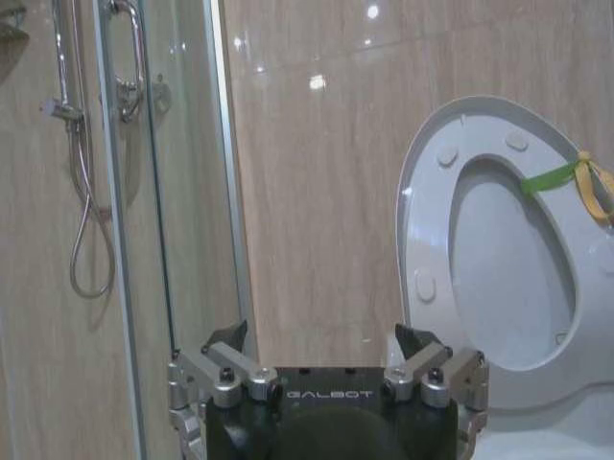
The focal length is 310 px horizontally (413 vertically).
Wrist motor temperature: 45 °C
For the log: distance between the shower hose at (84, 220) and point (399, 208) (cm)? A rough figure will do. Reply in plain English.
Measured point to point, the shower hose at (84, 220) and point (399, 208) are 92cm apart.

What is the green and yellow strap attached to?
The strap is looped around the raised toilet seat.

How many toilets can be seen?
One toilet

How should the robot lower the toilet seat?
Hold the seat firmly and lower it slowly so that it doesn't slam down.

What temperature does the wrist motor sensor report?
45 °C

